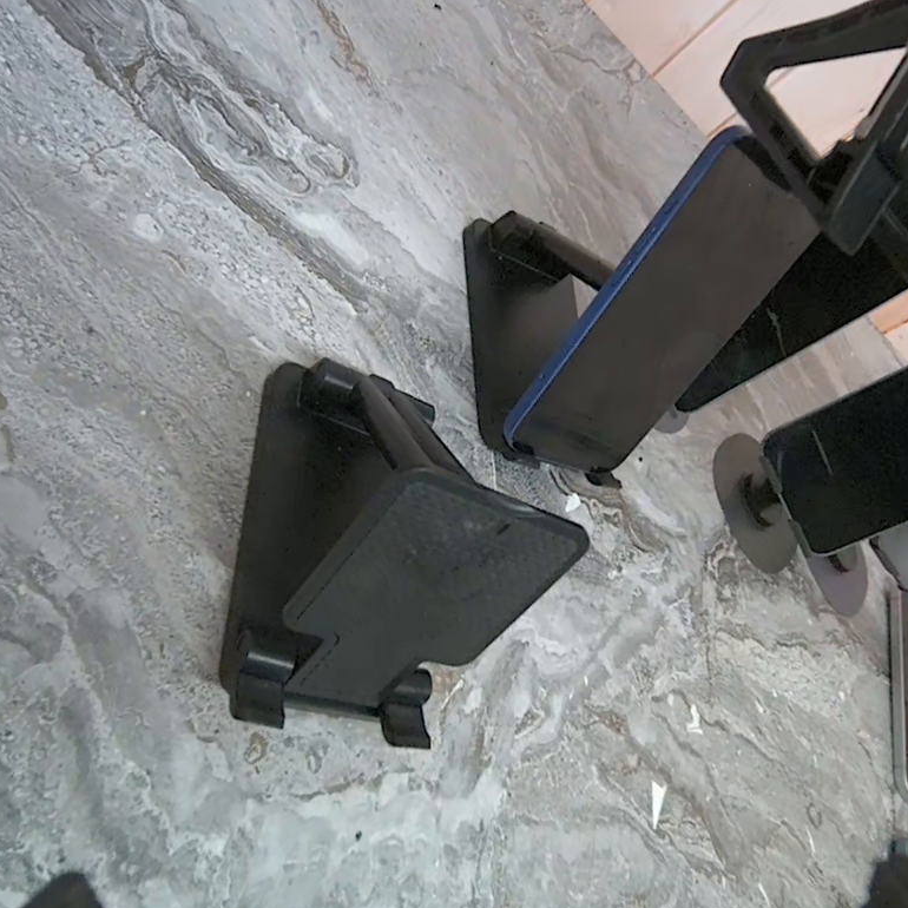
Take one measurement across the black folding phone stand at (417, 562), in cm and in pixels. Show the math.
Physical size ≈ 10.6 cm
Edge pixels: (241, 533), (550, 585)
Size in the image = √((550 - 241)² + (585 - 533)²) = 313 px
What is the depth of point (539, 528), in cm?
22.4
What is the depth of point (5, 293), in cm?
24.6
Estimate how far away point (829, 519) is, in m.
0.435
